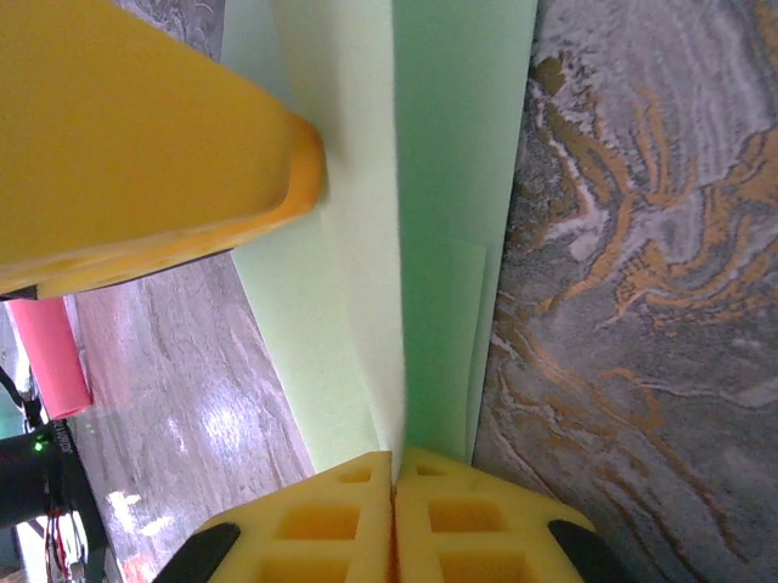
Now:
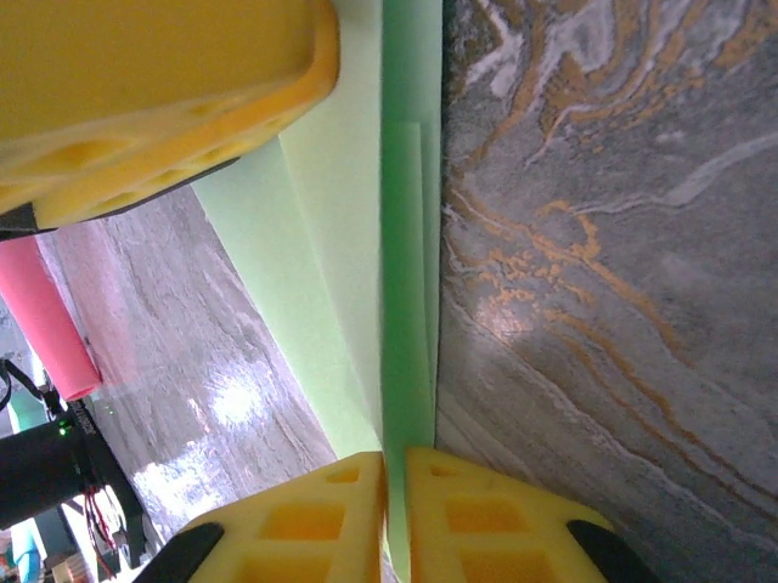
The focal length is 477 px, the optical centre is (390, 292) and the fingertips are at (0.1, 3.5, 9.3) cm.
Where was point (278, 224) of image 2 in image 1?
[316, 306]
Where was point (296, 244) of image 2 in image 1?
[330, 325]
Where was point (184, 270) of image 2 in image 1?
[209, 322]
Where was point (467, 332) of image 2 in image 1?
[509, 464]
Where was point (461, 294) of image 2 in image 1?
[508, 427]
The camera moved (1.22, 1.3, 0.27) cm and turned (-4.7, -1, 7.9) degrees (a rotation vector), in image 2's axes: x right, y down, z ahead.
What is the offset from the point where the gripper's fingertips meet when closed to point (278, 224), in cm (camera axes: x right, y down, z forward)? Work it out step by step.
Same point in image 1: (316, 306)
Lens distortion: small
With the camera's turn undone = (316, 306) rotated by (4.7, 1, -7.9) degrees = (324, 276)
Parallax in y = 276 - 224 = 52 px
Pixels from centre = 276 - 292 = -16 px
Depth = (focal length * move down - pixels from centre * move ahead) / parallax = (477 * 1.3 - (-16) * 0.27) / 52 = (620.1 - (-4.32)) / 52 = 624.42 / 52 = 12.0 cm
Right of the camera = (x - centre x) * depth / focal length = (278 - 390) * 12.0 / 477 = -2.8 cm
Down from the camera = (y - centre y) * depth / focal length = (224 - 292) * 12.0 / 477 = -1.7 cm
From the fingertips = (right, down, depth) - fingertips = (-2.8, -1.7, 12.0) - (0.1, 3.5, 9.3) = (-2.9, -5.2, 2.7) cm
Between the fingers? no
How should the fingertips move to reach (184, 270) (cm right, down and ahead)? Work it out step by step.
Same point in image 1: (209, 322)
Lens distortion: small
With the camera's turn undone = (209, 322) rotated by (4.7, 1, -7.9) degrees = (222, 307)
Parallax in x = 222 - 184 = 38 px
Pixels from centre = 222 - 390 = -168 px
Depth = (focal length * move right - pixels from centre * move ahead) / parallax = (477 * 1.22 - (-168) * 0.27) / 38 = (581.94 - (-45.36)) / 38 = 627.3 / 38 = 16.5 cm
Right of the camera = (x - centre x) * depth / focal length = (184 - 390) * 16.5 / 477 = -7.1 cm
Down from the camera = (y - centre y) * depth / focal length = (270 - 292) * 16.5 / 477 = -0.8 cm
From the fingertips = (right, down, depth) - fingertips = (-7.1, -0.8, 16.5) - (0.1, 3.5, 9.3) = (-7.2, -4.3, 7.2) cm
Between the fingers? no
